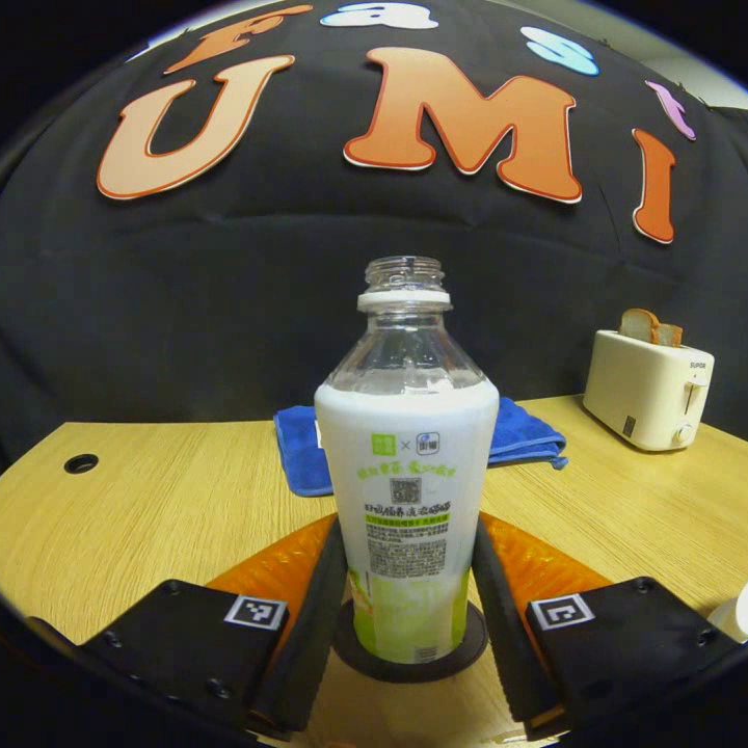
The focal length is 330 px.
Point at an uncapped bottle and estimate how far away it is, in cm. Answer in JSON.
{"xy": [406, 468], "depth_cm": 9.1}
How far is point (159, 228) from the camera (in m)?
0.308
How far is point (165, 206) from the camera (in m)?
0.298
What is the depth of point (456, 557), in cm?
10.7
